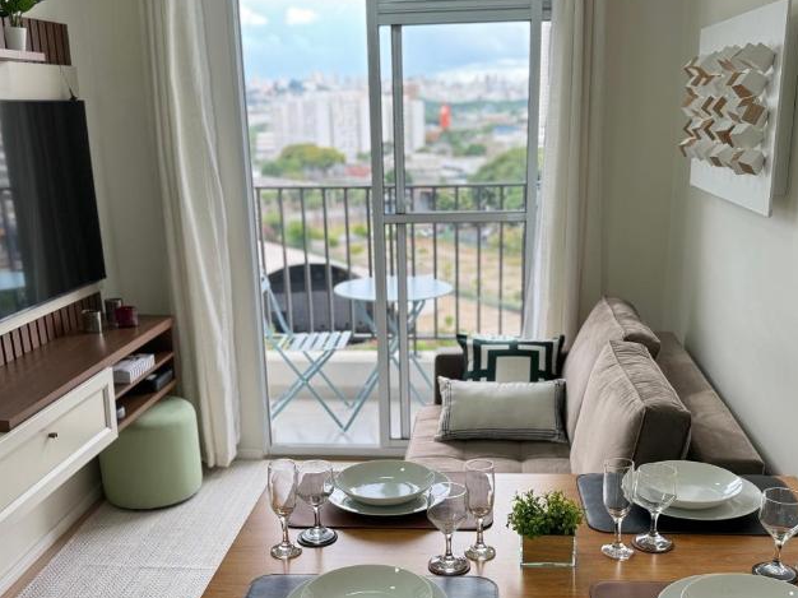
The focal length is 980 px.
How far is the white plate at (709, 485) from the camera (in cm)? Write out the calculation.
Opposite edges: (675, 485), (742, 485)
Real size ≈ 16.0 cm
Size in pixels = 742 − 675 = 67 px
Distance from the camera = focal length × real size ÷ size in pixels = 980 × 16.0 ÷ 67 = 234.0 cm
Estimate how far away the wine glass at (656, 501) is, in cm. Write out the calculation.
Opposite edges: (654, 462), (654, 554)
Real size ≈ 19.8 cm
Size in pixels = 554 − 462 = 92 px
Distance from the camera = focal length × real size ÷ size in pixels = 980 × 19.8 ÷ 92 = 210.9 cm
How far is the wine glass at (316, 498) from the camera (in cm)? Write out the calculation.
Opposite edges: (317, 461), (317, 548)
Real size ≈ 19.6 cm
Size in pixels = 548 − 461 = 87 px
Distance from the camera = focal length × real size ÷ size in pixels = 980 × 19.6 ÷ 87 = 220.8 cm
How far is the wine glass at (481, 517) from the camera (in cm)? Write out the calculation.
Opposite edges: (479, 459), (480, 566)
Real size ≈ 22.7 cm
Size in pixels = √((480 − 479)² + (566 − 459)²) = 107 px
Distance from the camera = focal length × real size ÷ size in pixels = 980 × 22.7 ÷ 107 = 207.9 cm
